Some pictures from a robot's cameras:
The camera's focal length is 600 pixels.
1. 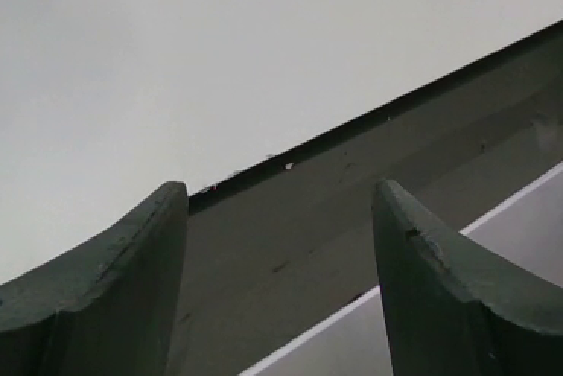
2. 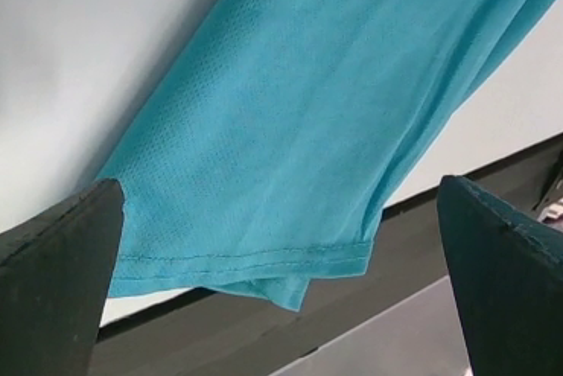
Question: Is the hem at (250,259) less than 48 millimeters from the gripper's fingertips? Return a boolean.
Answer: false

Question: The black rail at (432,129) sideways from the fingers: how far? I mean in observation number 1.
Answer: Laterally, the black rail at (432,129) lies away from the gripper tips by 98 millimeters to the right.

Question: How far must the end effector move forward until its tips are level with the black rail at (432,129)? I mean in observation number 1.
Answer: Along the gripper's pointing direction, the black rail at (432,129) lies ahead of the fingertips by 158 millimeters.

